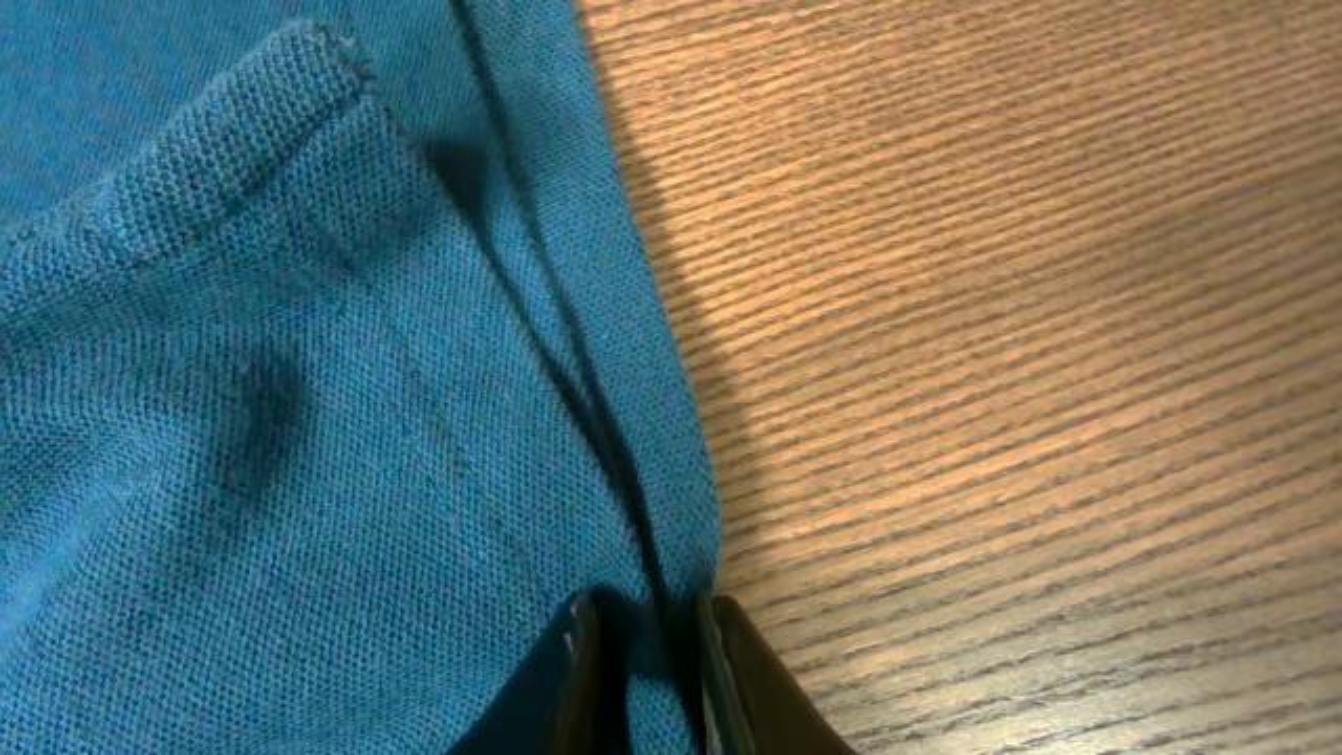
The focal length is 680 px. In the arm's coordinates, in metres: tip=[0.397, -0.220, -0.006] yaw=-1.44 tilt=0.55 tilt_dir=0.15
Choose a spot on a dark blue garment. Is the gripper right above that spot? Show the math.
Dark blue garment: at (347, 410)
Where the gripper would land: (663, 620)
Error right in the picture ≈ -0.050 m
Error up in the picture ≈ 0.030 m
Picture right, in the arm's axes = (cos(yaw), sin(yaw)) = (cos(-1.44), sin(-1.44)) = (0.130, -0.991)
Picture up, in the arm's axes = (-sin(yaw), cos(yaw)) = (0.991, 0.130)
Move = error right * picture right + error up * picture up = -0.050 * (0.130, -0.991) + 0.030 * (0.991, 0.130) = (0.023, 0.053) m
Goal = tip + move = (0.397, -0.220) + (0.023, 0.053) = (0.420, -0.167) m
Length of the move = sqrt(0.023^2 + 0.053^2) = 0.058 m
Lined up (within 0.02 m)? 0.058 >= 0.02, so no
